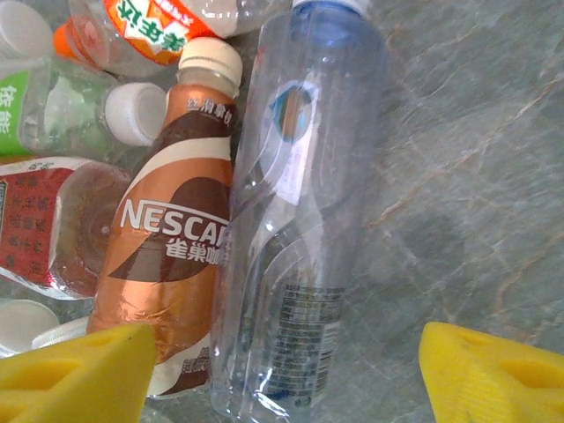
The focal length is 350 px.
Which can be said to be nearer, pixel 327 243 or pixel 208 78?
pixel 327 243

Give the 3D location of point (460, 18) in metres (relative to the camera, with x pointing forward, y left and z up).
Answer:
(0.156, -0.080, 0.087)

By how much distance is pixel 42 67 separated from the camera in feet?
0.596

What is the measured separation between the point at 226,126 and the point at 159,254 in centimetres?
7.3

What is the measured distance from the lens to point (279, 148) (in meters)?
0.134

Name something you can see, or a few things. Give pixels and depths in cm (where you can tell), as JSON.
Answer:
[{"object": "clear blue-capped bottle", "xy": [304, 219]}, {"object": "brown Nescafe bottle", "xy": [176, 238], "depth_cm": 14.0}]

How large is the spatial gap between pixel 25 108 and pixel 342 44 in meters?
0.163

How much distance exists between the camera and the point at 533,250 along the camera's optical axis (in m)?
0.138

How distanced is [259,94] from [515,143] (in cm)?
10.9

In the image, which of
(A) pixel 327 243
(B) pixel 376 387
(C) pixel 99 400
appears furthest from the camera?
(B) pixel 376 387

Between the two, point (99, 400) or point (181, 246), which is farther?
point (181, 246)

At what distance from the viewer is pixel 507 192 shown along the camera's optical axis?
0.468 feet

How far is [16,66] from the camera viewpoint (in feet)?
0.614

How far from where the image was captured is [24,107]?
177 millimetres

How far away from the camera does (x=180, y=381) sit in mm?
136

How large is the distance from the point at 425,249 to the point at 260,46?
113mm

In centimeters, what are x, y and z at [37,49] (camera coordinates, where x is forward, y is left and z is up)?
(22.7, 16.5, 10.6)

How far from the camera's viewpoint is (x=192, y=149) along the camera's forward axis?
155mm
